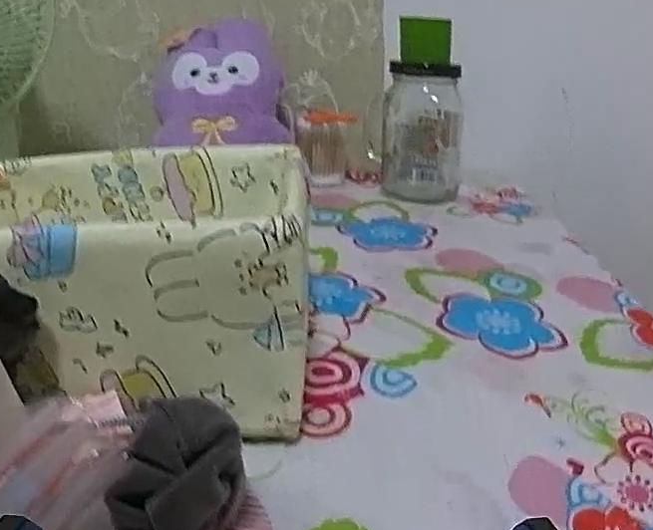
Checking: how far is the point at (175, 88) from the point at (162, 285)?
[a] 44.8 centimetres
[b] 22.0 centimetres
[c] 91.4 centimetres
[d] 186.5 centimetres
a
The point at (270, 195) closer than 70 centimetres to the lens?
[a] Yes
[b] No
a
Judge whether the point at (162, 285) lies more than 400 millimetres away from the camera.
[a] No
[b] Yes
a
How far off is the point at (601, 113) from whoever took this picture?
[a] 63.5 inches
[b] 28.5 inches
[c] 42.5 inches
b
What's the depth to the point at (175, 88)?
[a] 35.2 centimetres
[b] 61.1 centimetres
b
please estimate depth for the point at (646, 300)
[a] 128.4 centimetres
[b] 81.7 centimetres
b
